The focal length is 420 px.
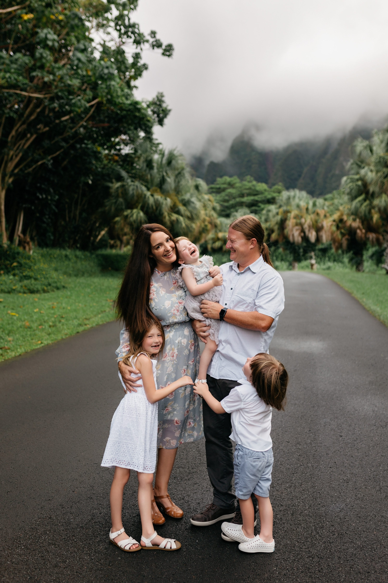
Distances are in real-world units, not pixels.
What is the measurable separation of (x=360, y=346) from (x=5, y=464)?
6322 millimetres

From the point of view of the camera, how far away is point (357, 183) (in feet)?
96.7

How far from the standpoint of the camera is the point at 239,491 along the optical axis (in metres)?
2.48

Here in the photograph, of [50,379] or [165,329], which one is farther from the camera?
[50,379]

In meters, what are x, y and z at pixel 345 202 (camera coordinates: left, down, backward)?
(-11.85, -6.97, -32.69)

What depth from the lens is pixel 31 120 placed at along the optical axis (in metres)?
16.6

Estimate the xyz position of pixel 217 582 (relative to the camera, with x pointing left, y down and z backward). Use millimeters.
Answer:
(-126, 1534, -2199)

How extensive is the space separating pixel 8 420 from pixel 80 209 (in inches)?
910

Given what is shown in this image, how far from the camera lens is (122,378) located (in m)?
2.66

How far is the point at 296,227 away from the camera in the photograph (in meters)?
41.1

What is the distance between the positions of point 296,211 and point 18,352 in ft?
126

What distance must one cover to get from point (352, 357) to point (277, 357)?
1280 millimetres

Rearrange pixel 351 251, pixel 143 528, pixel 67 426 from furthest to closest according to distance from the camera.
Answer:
pixel 351 251
pixel 67 426
pixel 143 528

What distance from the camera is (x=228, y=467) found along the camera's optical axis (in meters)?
2.74

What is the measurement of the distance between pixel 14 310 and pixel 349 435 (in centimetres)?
880

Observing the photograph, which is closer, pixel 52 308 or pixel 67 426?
pixel 67 426

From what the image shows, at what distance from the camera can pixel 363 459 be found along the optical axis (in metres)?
3.59

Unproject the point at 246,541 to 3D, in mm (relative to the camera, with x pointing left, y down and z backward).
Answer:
(-313, 1493, -2490)

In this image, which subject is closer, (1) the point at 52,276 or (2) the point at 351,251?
(1) the point at 52,276

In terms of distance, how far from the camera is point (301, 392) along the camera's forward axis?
17.4 ft

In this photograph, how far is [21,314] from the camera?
990cm

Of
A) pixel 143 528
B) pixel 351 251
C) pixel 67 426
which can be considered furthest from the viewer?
pixel 351 251

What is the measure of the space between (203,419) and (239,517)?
0.70 meters
